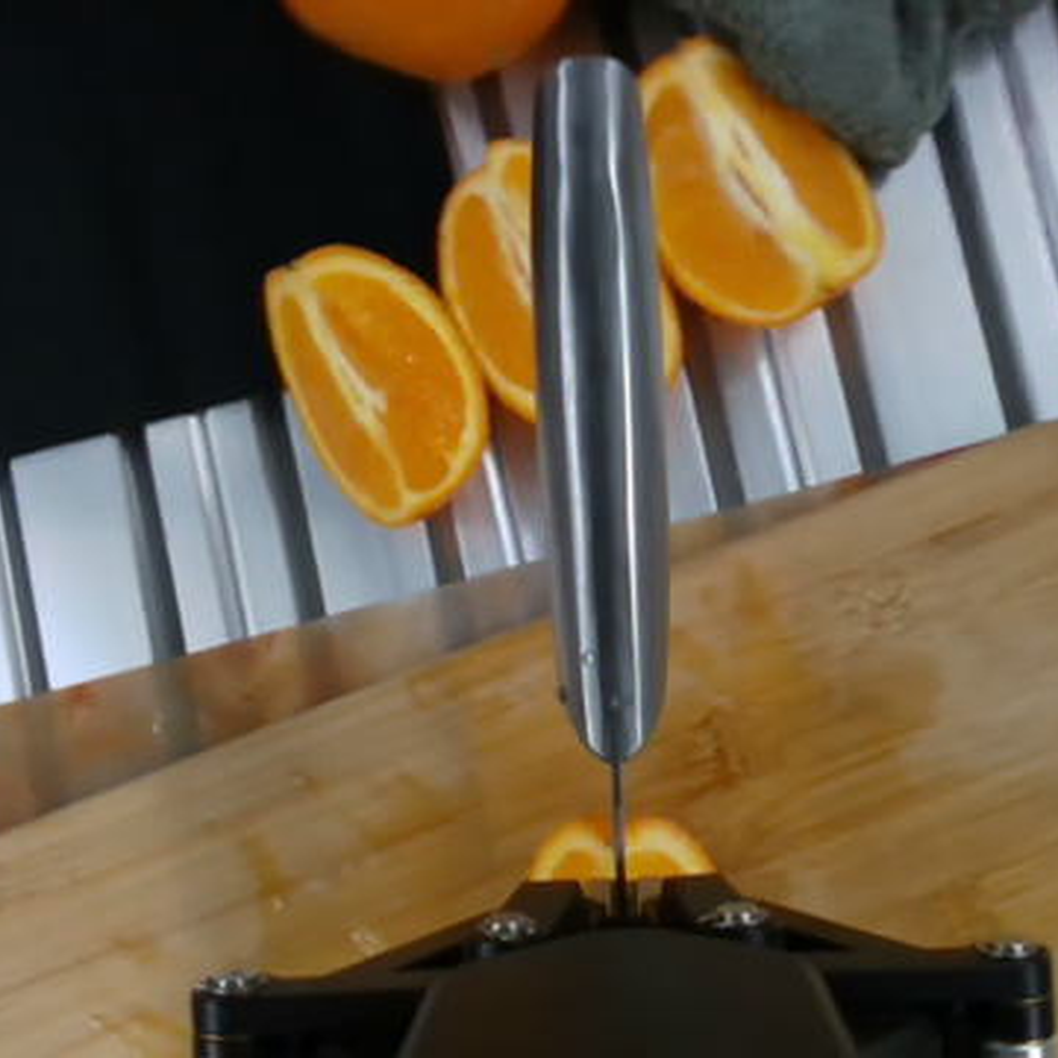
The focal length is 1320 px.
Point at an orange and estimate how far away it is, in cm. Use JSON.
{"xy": [377, 365], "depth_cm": 34.2}
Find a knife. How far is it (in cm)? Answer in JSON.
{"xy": [595, 221], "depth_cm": 15.7}
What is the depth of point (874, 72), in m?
0.340
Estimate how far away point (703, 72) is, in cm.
33.3
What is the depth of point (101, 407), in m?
0.377
